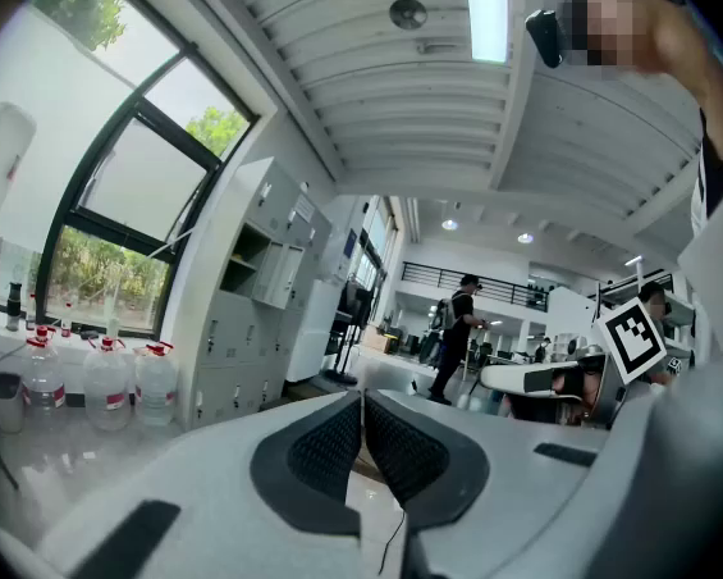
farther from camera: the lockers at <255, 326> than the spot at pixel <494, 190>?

No.

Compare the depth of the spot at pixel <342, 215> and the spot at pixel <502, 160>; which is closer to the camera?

The spot at pixel <502, 160>.

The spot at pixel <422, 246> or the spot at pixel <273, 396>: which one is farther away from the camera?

The spot at pixel <422, 246>.

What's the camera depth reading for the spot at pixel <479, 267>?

19.4 ft.

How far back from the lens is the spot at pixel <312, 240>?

5.4 ft.

